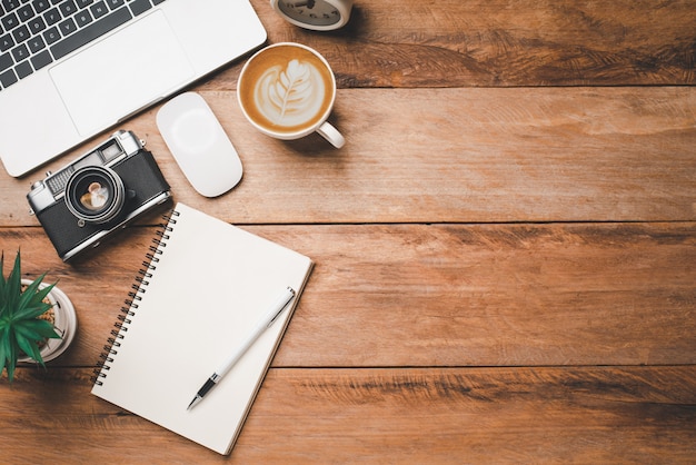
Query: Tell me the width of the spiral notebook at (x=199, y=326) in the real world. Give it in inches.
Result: about 5.9in
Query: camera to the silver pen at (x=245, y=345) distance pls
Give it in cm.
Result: about 78.6cm
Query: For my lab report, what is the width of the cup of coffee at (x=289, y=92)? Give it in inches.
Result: about 3.6in
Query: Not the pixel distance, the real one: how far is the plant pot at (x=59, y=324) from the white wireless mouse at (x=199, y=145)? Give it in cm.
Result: about 21.5cm
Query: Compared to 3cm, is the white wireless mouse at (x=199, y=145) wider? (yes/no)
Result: yes
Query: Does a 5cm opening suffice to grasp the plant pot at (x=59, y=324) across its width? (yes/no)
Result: no
